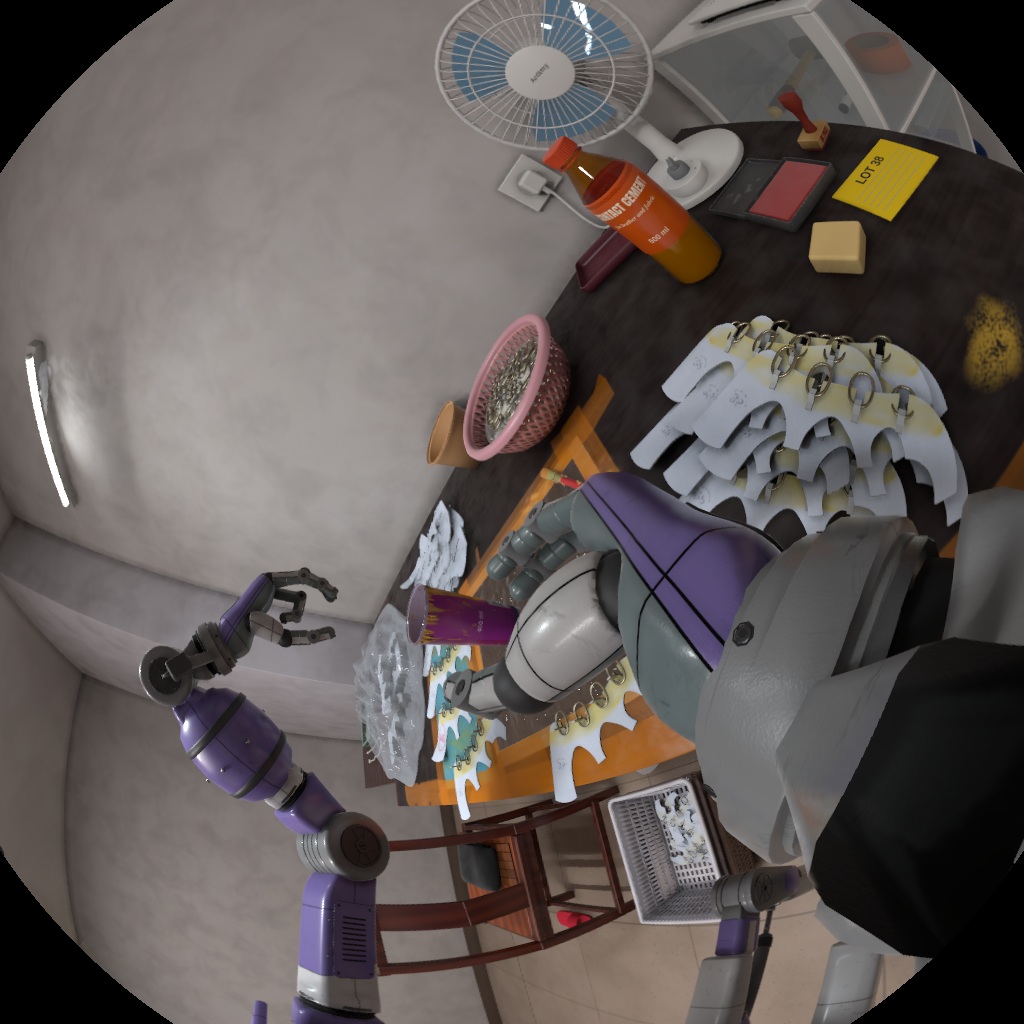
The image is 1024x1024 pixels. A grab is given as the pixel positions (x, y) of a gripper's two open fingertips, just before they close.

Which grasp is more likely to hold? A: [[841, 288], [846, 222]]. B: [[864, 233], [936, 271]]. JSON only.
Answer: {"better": "A", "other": "finger_hits_object"}

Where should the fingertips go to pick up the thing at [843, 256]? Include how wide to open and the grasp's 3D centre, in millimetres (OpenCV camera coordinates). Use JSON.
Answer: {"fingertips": [[803, 250], [883, 250]], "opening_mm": 83, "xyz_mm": [281, -223, 166]}

